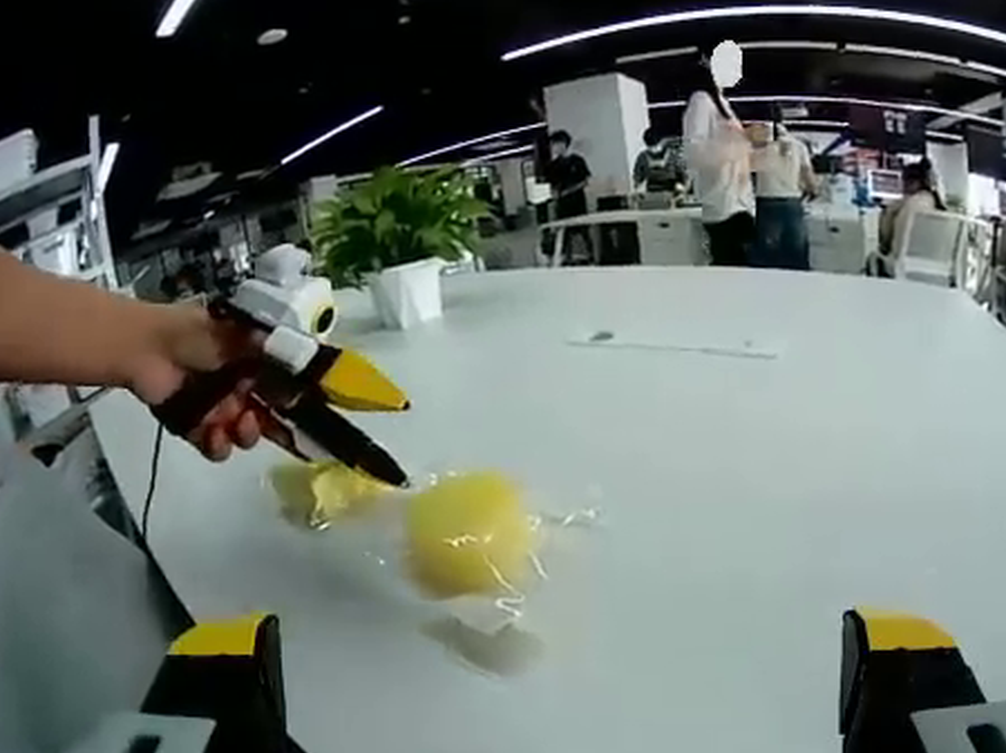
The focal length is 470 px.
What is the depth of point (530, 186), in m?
5.170
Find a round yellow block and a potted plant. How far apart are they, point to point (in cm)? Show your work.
Round yellow block: at (472, 532), depth ~ 26.4 cm
Potted plant: at (387, 233), depth ~ 78.2 cm
Offset across the image ~ 48.4 cm
Depth offset = 78.2 - 26.4 = 51.8 cm
Straight-line distance = sqrt(offset across the image**2 + depth offset**2) = sqrt(48.4**2 + 51.8**2) = 70.9 cm
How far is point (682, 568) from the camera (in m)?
0.262
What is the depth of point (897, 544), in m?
0.238
